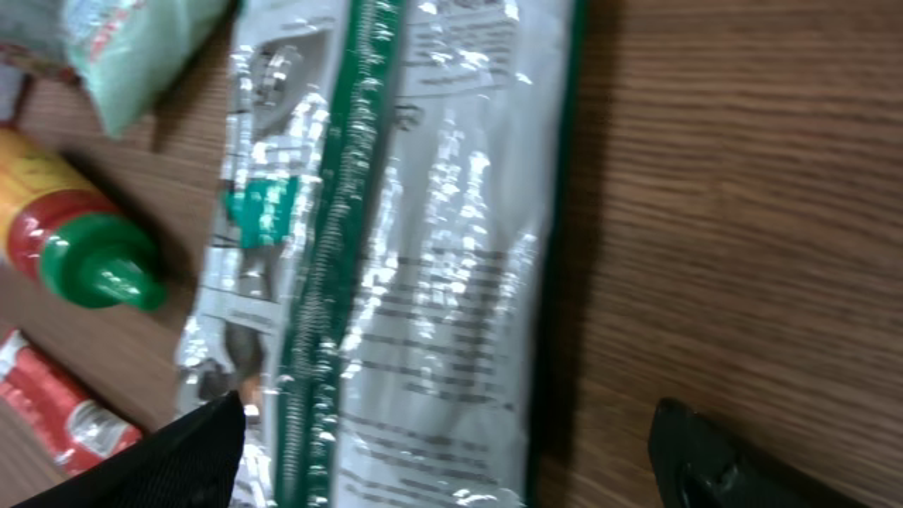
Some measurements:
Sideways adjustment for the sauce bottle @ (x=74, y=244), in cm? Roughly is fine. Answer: Roughly 15 centimetres left for the sauce bottle @ (x=74, y=244).
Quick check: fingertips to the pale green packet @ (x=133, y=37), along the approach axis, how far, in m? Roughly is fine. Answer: Something like 0.14 metres.
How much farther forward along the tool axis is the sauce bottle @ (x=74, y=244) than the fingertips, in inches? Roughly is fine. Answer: Close to 3 inches.
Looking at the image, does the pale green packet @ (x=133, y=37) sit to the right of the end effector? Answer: no
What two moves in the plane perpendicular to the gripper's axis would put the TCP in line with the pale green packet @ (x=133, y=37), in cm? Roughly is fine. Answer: To line the gripper up with the pale green packet @ (x=133, y=37) in its own frame, it should move 13 centimetres left and 7 centimetres up.
